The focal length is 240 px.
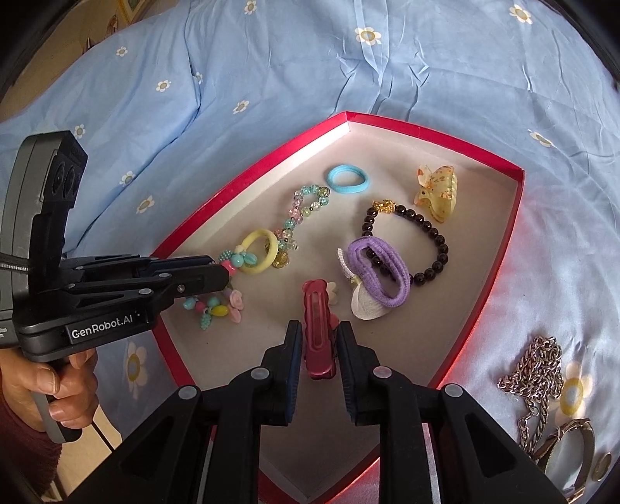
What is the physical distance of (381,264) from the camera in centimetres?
14.5

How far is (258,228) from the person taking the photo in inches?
7.64

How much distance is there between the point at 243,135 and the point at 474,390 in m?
0.443

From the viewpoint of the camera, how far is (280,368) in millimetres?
84

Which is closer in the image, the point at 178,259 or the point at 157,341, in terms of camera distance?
the point at 157,341

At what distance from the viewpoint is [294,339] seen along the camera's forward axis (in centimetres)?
10.3

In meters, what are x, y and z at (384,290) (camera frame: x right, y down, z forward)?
(0.039, 0.013, 0.128)

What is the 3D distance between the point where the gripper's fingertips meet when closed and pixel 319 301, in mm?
17

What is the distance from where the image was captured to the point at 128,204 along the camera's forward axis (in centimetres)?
38.4

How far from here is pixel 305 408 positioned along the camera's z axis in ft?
0.357

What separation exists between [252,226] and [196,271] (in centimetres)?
7.5

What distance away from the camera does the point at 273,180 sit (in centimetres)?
22.6

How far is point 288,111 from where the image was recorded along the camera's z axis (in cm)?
37.0

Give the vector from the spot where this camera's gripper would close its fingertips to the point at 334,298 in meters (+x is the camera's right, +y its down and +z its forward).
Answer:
(0.010, -0.018, 0.009)

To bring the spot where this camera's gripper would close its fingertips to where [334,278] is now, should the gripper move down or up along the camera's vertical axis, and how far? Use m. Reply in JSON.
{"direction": "up", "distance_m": 0.029}

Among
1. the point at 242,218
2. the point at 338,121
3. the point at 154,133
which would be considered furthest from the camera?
the point at 154,133

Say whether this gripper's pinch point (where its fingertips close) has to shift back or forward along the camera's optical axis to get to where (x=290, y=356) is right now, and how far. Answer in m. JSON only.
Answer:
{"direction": "back", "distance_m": 0.038}

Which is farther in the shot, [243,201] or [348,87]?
[348,87]

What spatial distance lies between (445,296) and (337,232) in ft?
0.288

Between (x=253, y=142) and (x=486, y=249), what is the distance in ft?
1.097

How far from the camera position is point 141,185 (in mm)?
411

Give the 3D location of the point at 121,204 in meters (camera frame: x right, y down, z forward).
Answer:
(-0.449, -0.143, 0.403)

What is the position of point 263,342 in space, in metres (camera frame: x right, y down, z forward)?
(-0.031, 0.046, 0.137)

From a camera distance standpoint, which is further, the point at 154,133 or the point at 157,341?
the point at 154,133

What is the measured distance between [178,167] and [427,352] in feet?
1.577

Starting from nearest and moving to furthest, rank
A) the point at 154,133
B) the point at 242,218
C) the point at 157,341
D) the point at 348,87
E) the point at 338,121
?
the point at 157,341, the point at 242,218, the point at 338,121, the point at 348,87, the point at 154,133

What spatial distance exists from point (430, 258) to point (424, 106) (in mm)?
257
